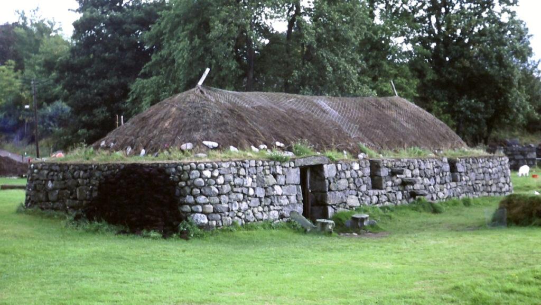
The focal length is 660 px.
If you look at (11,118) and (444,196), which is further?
(11,118)

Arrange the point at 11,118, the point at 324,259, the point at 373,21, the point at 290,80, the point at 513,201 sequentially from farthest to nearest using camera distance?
1. the point at 11,118
2. the point at 373,21
3. the point at 290,80
4. the point at 513,201
5. the point at 324,259

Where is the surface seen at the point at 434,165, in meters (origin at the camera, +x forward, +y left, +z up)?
(18.97, -4.69, -0.37)

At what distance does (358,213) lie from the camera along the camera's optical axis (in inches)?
611

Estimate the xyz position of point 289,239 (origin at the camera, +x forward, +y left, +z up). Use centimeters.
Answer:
(1299, -38, -171)

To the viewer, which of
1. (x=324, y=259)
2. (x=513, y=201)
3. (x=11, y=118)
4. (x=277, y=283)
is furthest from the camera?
(x=11, y=118)

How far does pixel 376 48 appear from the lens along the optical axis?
33.0m

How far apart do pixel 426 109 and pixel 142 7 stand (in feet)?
54.1

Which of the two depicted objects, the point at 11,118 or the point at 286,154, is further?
the point at 11,118

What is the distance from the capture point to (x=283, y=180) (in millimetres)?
14523

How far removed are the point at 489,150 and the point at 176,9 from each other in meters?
18.0

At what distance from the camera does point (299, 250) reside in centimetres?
1136

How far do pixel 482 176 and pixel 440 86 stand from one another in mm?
16605

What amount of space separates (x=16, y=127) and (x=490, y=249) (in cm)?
5147

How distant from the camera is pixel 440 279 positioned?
8352 mm

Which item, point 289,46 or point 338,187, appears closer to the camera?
point 338,187

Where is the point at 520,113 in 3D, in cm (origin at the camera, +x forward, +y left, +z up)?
(3572, -1350, 212)

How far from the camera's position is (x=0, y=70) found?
2143 inches

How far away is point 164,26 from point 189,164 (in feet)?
58.7

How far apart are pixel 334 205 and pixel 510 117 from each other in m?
23.6

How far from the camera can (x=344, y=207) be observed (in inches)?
621

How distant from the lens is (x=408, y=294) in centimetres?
749

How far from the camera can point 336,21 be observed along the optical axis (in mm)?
26938
